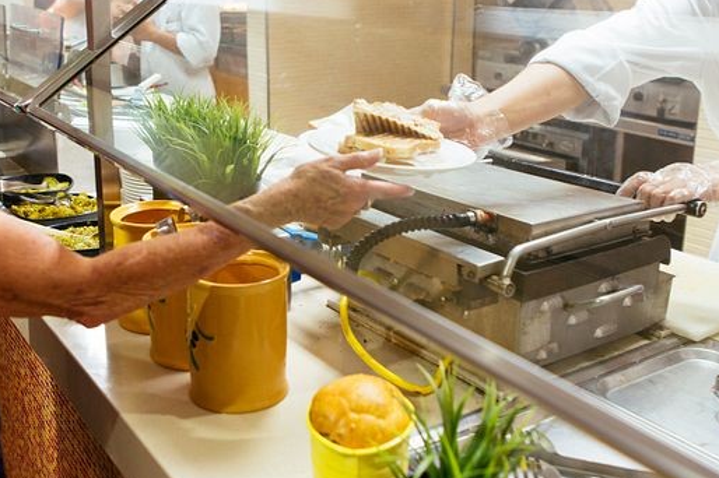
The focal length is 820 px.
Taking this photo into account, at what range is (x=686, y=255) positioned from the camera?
1690mm

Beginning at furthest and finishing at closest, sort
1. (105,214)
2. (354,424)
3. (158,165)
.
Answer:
(105,214), (158,165), (354,424)

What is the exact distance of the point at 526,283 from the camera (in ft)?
3.48

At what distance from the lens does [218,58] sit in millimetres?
1830

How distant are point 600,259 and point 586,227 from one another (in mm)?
81

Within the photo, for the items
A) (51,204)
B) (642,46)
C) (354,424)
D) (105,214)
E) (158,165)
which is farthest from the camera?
(51,204)

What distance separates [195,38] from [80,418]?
0.87 meters

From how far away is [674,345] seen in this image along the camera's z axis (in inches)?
48.1

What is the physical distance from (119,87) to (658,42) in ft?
3.43

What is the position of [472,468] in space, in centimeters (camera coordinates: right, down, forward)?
(11, 23, 84)

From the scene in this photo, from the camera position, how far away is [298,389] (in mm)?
1351

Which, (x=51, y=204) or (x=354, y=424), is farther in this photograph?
(x=51, y=204)

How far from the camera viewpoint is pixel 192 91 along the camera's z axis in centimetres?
158

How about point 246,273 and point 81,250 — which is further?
point 81,250

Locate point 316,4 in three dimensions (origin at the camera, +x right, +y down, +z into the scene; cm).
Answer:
(-9, -48, 164)

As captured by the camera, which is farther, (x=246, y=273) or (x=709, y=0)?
(x=246, y=273)

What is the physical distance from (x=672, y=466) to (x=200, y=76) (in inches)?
52.3

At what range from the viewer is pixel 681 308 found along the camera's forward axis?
1352 mm

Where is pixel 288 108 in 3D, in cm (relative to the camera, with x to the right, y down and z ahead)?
(-13, -24, 151)

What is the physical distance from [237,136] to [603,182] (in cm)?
58

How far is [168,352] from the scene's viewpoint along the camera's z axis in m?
1.44

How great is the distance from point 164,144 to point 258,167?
21cm

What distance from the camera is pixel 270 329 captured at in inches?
49.7
